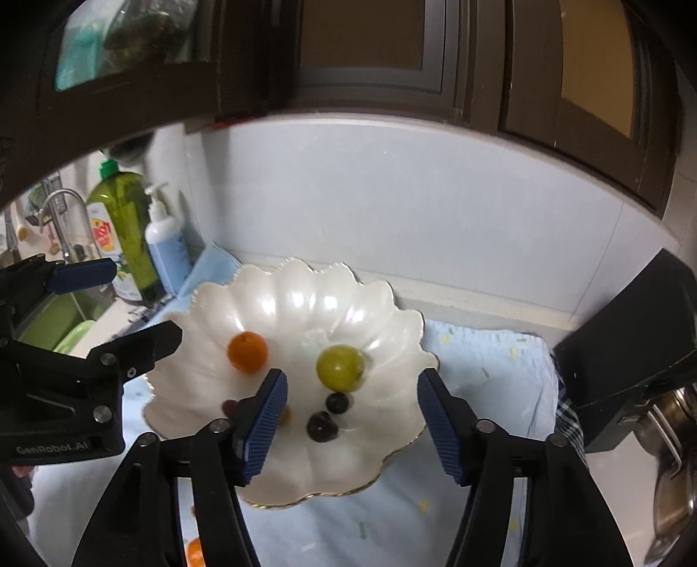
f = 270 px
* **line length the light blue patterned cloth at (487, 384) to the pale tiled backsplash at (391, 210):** 227 millimetres
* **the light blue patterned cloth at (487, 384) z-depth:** 268 millimetres
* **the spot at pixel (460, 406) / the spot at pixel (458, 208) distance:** 240 millimetres
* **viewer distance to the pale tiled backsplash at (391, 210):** 288 millimetres
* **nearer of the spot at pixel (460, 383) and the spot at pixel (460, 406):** The spot at pixel (460, 406)
